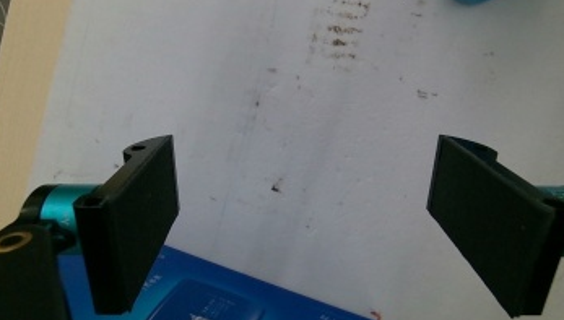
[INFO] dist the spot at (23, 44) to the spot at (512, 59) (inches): 18.6
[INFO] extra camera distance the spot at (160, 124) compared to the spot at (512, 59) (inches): 1.8
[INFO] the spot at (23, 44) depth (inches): 14.4
